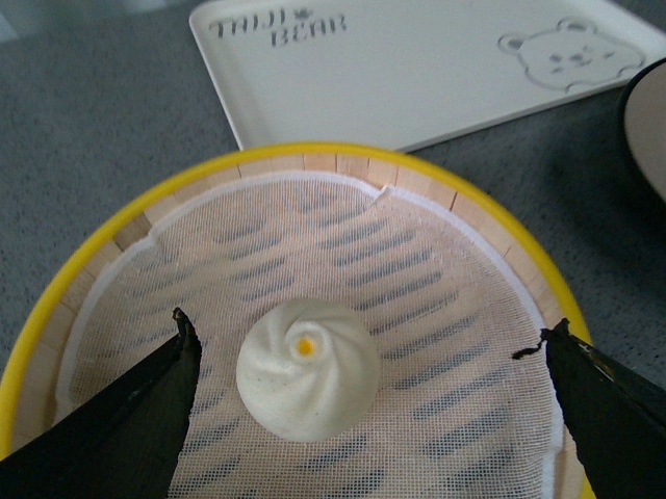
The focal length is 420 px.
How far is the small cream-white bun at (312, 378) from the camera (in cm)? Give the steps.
Real size ~ 5.4 cm
Edge pixels: (271, 309), (344, 431)
Apparent size = sqrt((344 - 271)**2 + (431 - 309)**2) = 142 px
Depth = focal length * real size / apparent size = 420 * 5.4 / 142 = 16.0 cm
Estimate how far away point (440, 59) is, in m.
0.374
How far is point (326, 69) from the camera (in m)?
0.368
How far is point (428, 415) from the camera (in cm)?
16.9
